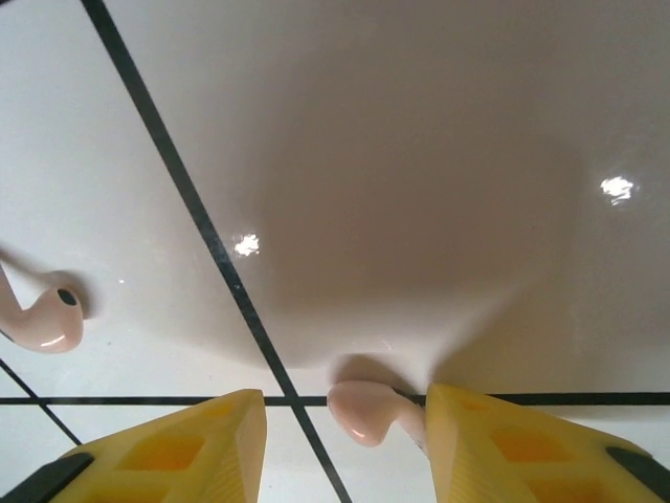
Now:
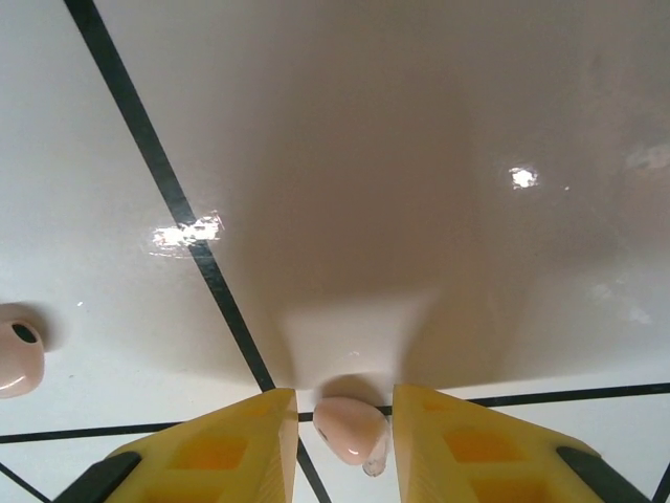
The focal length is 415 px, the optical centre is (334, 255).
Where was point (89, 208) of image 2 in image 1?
[118, 195]
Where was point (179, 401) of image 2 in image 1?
[201, 379]
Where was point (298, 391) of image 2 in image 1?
[309, 379]
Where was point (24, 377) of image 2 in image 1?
[64, 337]
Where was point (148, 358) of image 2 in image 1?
[173, 336]
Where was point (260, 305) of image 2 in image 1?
[269, 297]
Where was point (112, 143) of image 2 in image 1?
[135, 137]
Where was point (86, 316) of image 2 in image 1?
[120, 292]
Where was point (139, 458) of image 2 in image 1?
on the gripper
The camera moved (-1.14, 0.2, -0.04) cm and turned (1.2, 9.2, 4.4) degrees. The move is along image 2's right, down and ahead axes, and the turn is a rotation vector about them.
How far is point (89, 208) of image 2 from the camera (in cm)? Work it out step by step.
Match in image 1: (118, 195)
Lens distortion: small
Corrected for the turn = (118, 195) rotated by (-1.2, -9.2, -4.4) degrees = (21, 219)
Shift in x = 21 - 89 = -68 px
Pixels from centre = 21 - 334 = -313 px
Depth = (focal length × move right - pixels from centre × move ahead) / shift = (415 × (-1.14) - (-313) × (-0.04)) / (-68) = (-473.1 - 12.52) / (-68) = -485.62 / (-68) = 7.1 cm
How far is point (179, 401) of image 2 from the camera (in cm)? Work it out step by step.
Match in image 1: (201, 379)
Lens distortion: small
Corrected for the turn = (201, 379) rotated by (-1.2, -9.2, -4.4) degrees = (133, 410)
Shift in x = 133 - 179 = -46 px
Pixels from centre = 133 - 334 = -201 px
Depth = (focal length × move right - pixels from centre × move ahead) / shift = (415 × (-1.14) - (-201) × (-0.04)) / (-46) = (-473.1 - 8.04) / (-46) = -481.14 / (-46) = 10.5 cm
